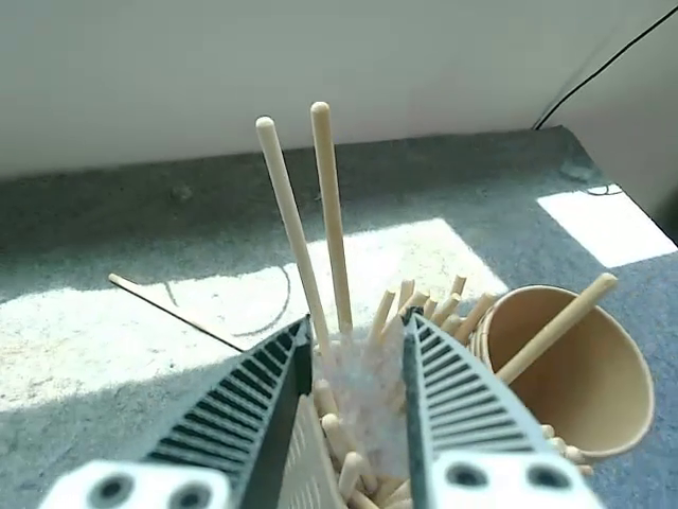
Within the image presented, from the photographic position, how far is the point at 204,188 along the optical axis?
46.2cm

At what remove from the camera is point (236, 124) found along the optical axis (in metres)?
0.46

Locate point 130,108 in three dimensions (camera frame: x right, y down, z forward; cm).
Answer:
(-17.5, -12.2, 40.2)

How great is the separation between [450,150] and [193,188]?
313 mm

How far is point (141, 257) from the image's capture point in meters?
0.40

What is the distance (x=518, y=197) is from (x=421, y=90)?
17.0 cm

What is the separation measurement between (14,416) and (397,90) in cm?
43.4

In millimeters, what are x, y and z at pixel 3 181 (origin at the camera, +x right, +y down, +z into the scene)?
(-288, -62, 411)

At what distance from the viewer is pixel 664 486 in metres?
0.38

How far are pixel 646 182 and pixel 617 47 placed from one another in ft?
1.54

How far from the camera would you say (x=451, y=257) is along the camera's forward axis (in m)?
0.48

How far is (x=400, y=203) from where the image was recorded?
0.51 meters

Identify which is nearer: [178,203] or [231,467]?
[231,467]

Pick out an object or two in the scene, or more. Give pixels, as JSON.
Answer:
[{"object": "cream basket", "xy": [307, 467]}]

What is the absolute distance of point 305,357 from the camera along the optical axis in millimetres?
123

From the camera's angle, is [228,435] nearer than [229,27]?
Yes

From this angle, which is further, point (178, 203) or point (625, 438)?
point (178, 203)

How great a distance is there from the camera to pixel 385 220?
49.0cm
